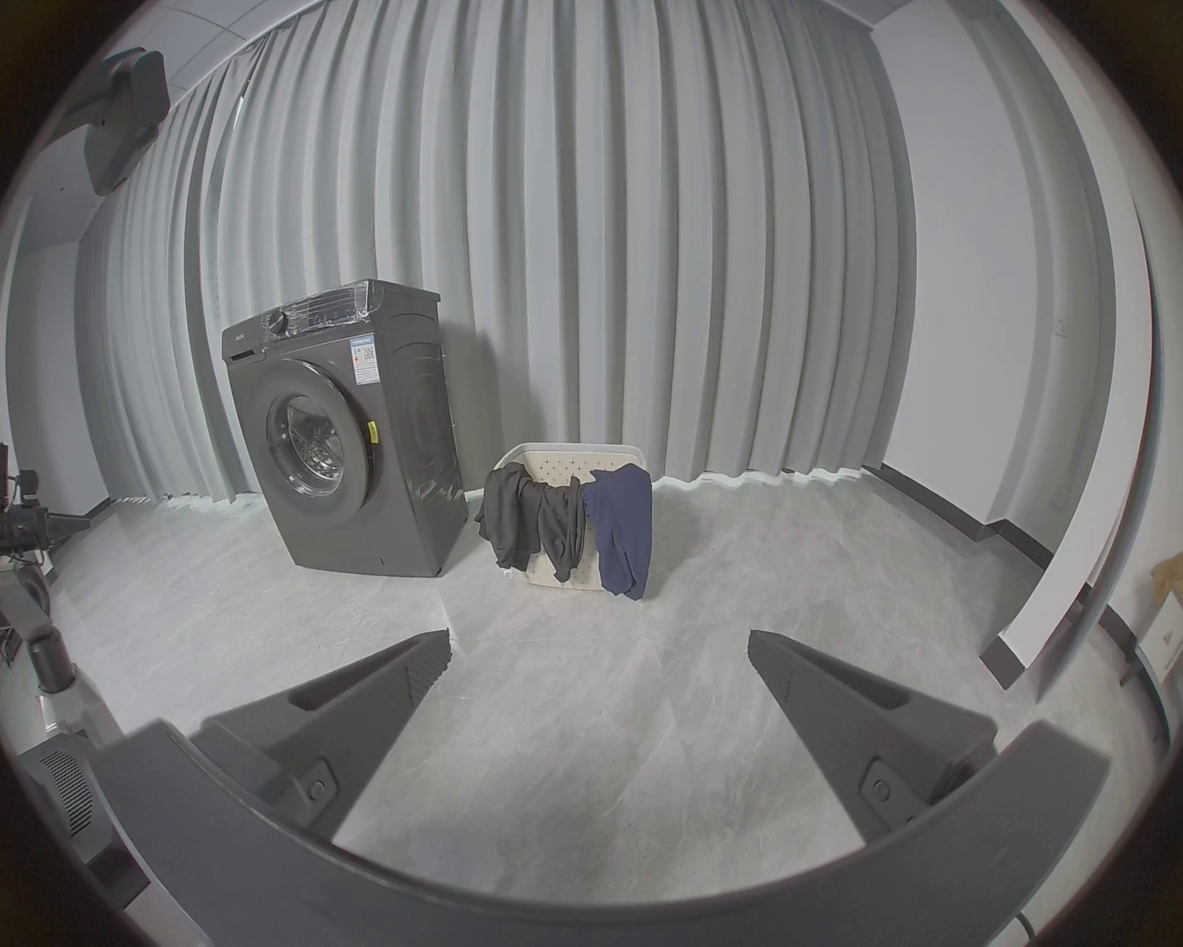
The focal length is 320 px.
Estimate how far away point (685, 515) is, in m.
1.232
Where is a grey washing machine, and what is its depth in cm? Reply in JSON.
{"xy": [339, 389], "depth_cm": 61.1}
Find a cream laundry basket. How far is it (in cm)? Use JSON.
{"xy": [552, 465], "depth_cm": 98.4}
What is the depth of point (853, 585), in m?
0.802
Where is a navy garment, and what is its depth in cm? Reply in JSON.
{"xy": [618, 501], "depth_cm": 68.5}
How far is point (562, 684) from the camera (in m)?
0.612
